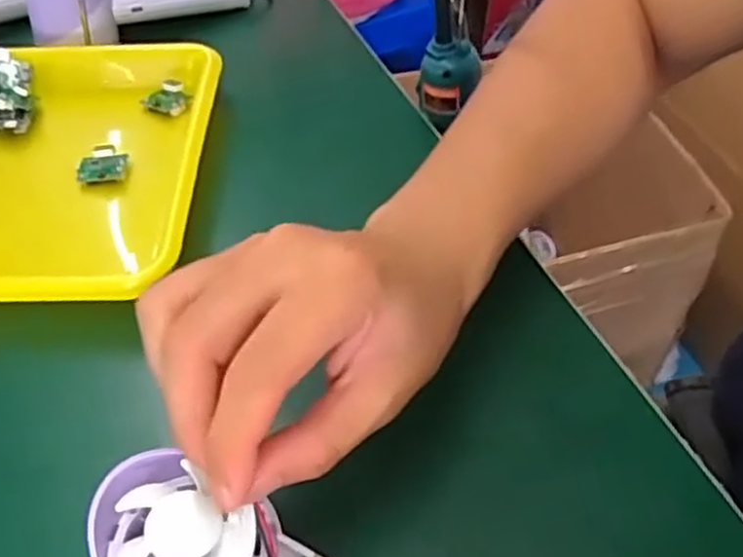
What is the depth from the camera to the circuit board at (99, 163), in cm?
46.2
